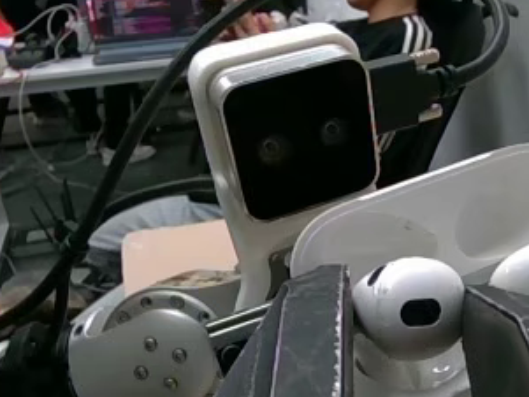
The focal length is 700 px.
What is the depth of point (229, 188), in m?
0.186
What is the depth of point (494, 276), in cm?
15.4
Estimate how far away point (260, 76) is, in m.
0.174
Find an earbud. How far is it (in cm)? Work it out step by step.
Pixel: (408, 301)
Edge pixels: (407, 259), (407, 359)
Size in pixels = 359 - 259 = 100 px
Real size ≈ 1.5 cm
Depth = focal length × real size / size in pixels = 700 × 1.5 / 100 = 10.5 cm
